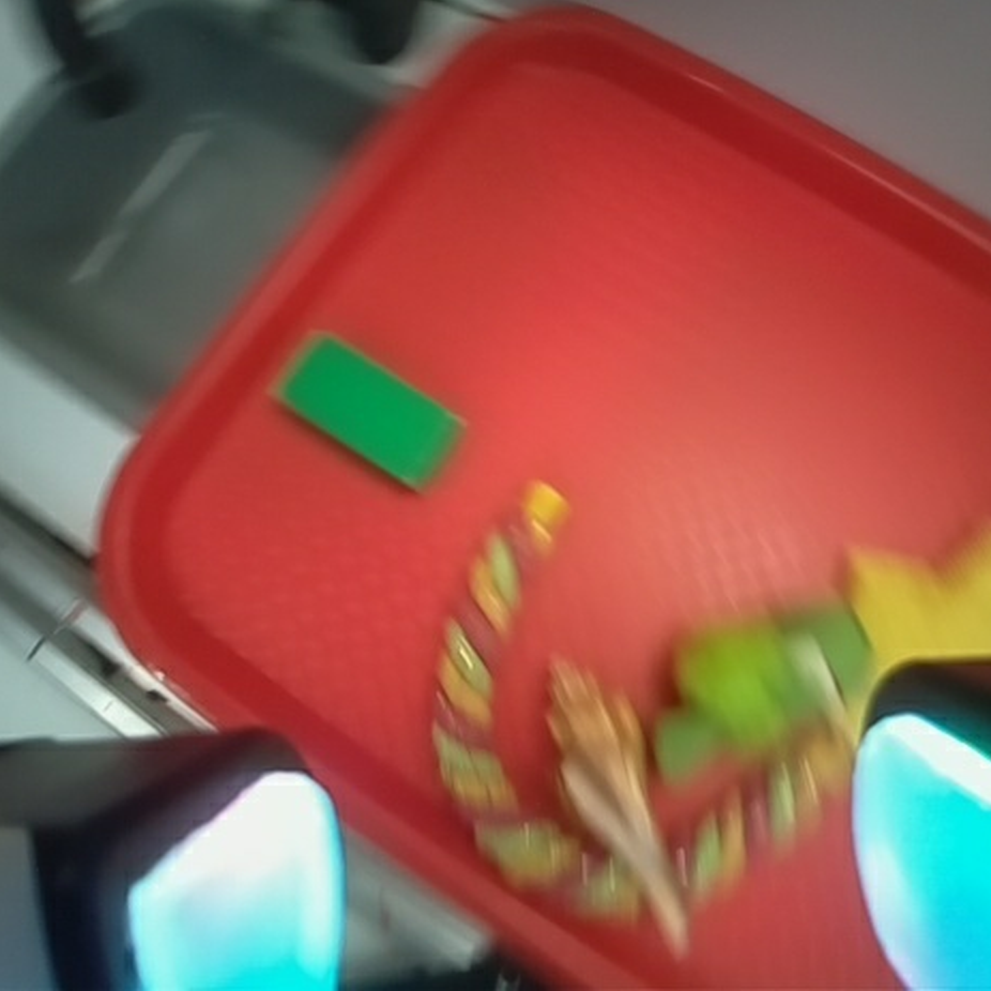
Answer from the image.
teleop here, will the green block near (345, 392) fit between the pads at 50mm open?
Yes

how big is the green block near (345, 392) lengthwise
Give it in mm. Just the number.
64

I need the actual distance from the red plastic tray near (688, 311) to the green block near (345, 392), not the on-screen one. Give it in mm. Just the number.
128

